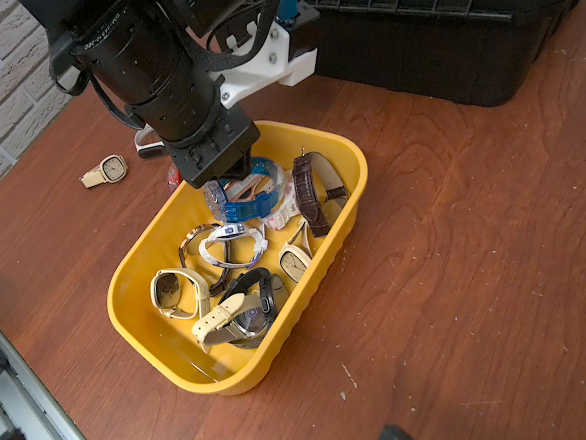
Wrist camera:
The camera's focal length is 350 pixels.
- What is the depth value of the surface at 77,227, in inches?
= 17.2
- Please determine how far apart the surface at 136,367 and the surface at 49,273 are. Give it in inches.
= 7.7
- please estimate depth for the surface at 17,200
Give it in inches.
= 19.5
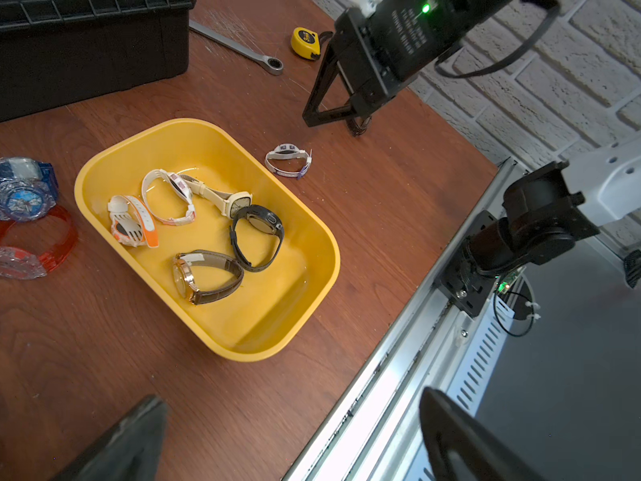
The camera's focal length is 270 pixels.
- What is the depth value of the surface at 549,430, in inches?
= 14.1
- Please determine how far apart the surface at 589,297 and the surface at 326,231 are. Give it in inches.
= 19.9
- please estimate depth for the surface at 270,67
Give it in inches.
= 18.5
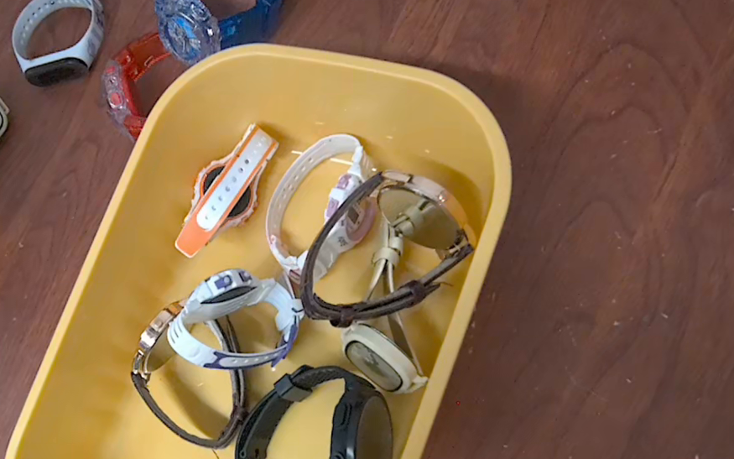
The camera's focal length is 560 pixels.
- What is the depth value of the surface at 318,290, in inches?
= 11.1
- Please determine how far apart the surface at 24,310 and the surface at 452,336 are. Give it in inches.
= 10.2
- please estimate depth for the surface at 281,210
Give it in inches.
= 11.7
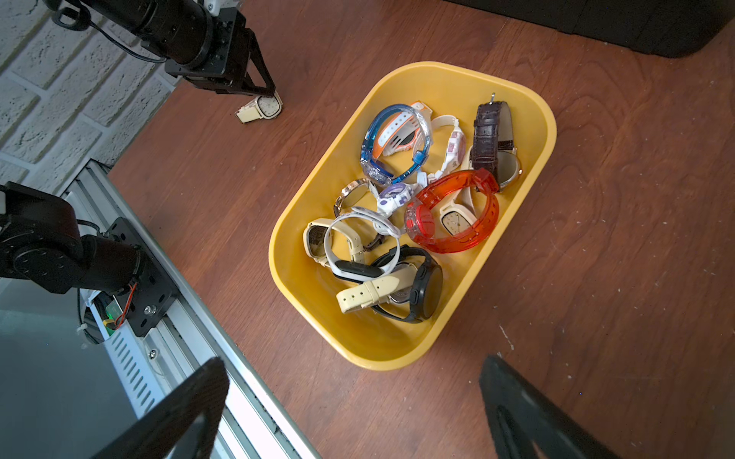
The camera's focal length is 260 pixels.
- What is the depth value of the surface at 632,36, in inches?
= 9.7
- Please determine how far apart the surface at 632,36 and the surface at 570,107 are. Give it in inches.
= 3.1
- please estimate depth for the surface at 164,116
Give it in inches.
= 19.2
